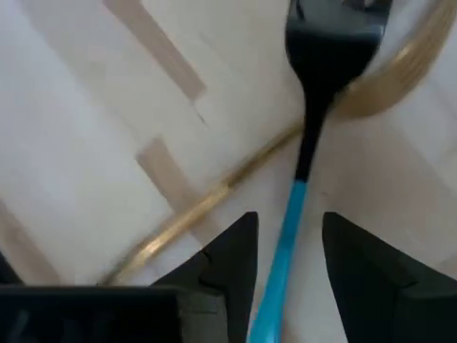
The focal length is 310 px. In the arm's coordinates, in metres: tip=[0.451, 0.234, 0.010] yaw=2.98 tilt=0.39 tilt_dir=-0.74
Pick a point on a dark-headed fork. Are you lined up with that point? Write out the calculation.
Dark-headed fork: pixel (288, 239)
Spot straight below the gripper: (293, 225)
Error right in the image ≈ -0.001 m
Error up in the image ≈ -0.004 m
Image right, in the arm's axes = (cos(yaw), sin(yaw)) = (cos(2.98), sin(2.98)) = (-0.987, 0.161)
Image up, in the arm's axes = (-sin(yaw), cos(yaw)) = (-0.161, -0.987)
Move = error right * image right + error up * image up = -0.001 * (-0.987, 0.161) + (-0.004) * (-0.161, -0.987) = (0.002, 0.004) m
Goal = tip + move = (0.451, 0.234) + (0.002, 0.004) = (0.453, 0.238) m
Length of the move = sqrt(0.002^2 + 0.004^2) = 0.004 m
Lined up (within 0.02 m)? 0.004 < 0.02, so yes
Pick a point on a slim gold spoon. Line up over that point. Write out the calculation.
Slim gold spoon: pixel (192, 214)
Spot straight below the gripper: (293, 225)
Error right in the image ≈ -0.041 m
Error up in the image ≈ 0.000 m
Image right, in the arm's axes = (cos(yaw), sin(yaw)) = (cos(2.98), sin(2.98)) = (-0.987, 0.161)
Image up, in the arm's axes = (-sin(yaw), cos(yaw)) = (-0.161, -0.987)
Move = error right * image right + error up * image up = -0.041 * (-0.987, 0.161) + 0.000 * (-0.161, -0.987) = (0.040, -0.007) m
Goal = tip + move = (0.451, 0.234) + (0.040, -0.007) = (0.491, 0.227) m
Length of the move = sqrt(0.040^2 + (-0.007)^2) = 0.041 m
Lined up before the move (within 0.02 m)? 0.041 >= 0.02, so no
